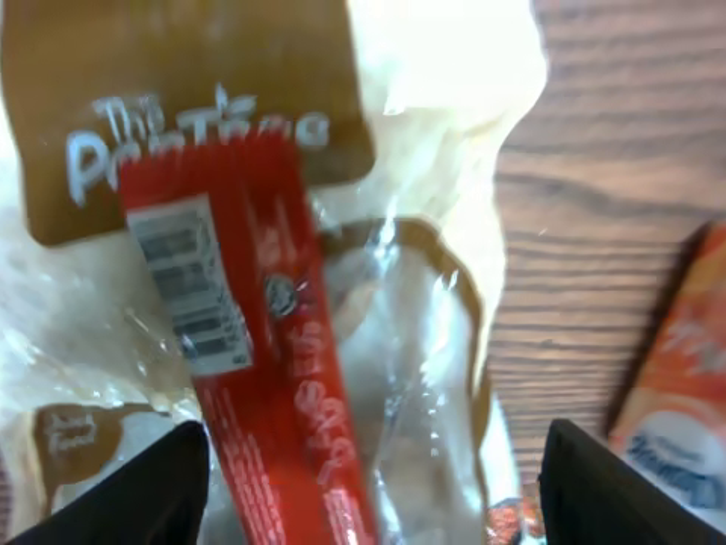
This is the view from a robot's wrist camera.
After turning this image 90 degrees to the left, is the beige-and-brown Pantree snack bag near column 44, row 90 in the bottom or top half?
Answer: Bottom
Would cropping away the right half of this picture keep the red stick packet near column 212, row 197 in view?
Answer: Yes
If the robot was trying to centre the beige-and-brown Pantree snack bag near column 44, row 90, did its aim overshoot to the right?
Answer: Yes
